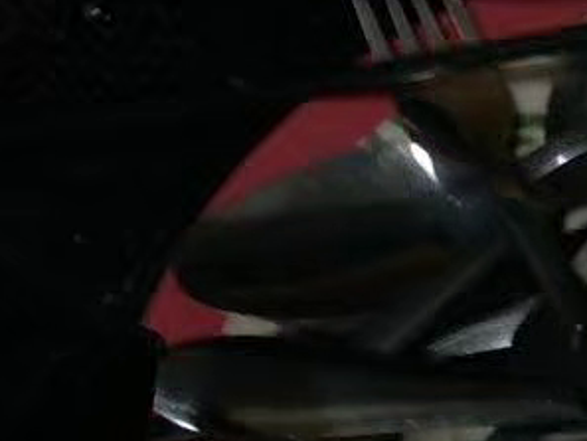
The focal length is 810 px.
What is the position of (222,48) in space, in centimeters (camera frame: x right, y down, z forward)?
(-2.2, -5.3, 24.6)

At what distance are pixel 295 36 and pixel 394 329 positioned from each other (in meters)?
0.116

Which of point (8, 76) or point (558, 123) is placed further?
point (8, 76)

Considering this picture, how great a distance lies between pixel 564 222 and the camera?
142 millimetres

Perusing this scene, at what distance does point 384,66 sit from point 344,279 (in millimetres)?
51

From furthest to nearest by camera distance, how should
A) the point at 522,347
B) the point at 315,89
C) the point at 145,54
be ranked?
the point at 145,54 → the point at 315,89 → the point at 522,347

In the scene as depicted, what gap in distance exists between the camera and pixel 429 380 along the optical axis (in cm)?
13.3

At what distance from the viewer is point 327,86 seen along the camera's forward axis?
0.183 metres

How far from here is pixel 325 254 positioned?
0.159 metres

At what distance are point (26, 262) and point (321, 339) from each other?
0.115m

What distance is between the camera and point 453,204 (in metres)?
0.151

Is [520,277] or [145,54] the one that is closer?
[520,277]

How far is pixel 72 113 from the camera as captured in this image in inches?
10.21

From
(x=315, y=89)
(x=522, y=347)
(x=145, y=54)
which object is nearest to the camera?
(x=522, y=347)

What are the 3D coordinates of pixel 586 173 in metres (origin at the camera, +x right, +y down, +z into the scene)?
(0.054, -0.009, 0.146)

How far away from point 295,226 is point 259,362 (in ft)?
0.108

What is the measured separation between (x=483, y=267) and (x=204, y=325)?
0.188 ft

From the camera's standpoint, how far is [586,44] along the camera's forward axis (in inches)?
6.45

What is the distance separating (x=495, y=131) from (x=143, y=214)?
10.3 centimetres

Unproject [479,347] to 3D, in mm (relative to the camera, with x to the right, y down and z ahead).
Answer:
(32, 22, 137)

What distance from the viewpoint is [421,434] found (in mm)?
136

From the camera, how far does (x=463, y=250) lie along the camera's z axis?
146 mm

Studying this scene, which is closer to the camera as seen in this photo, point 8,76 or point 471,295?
point 471,295
